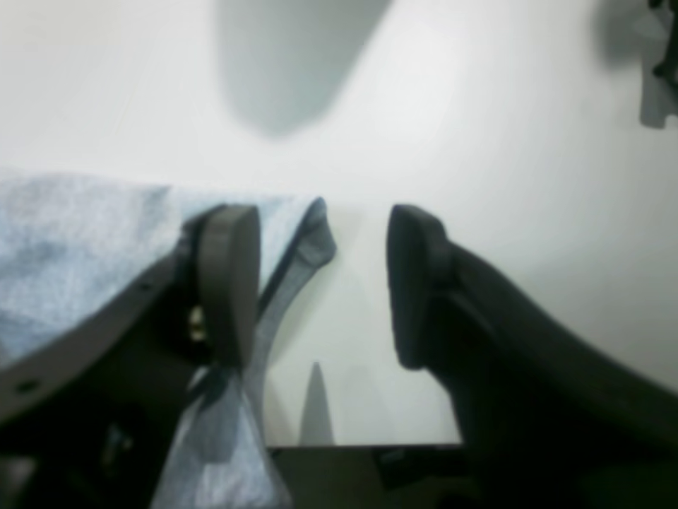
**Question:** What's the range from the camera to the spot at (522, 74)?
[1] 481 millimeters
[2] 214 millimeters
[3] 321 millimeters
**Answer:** [2] 214 millimeters

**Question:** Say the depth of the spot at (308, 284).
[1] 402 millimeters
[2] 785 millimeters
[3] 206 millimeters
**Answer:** [3] 206 millimeters

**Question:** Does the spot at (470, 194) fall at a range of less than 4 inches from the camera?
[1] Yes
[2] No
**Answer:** [2] No

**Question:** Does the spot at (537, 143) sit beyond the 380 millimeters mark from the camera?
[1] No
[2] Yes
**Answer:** [1] No

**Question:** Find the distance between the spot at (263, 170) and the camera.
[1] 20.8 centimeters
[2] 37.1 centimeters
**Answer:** [1] 20.8 centimeters

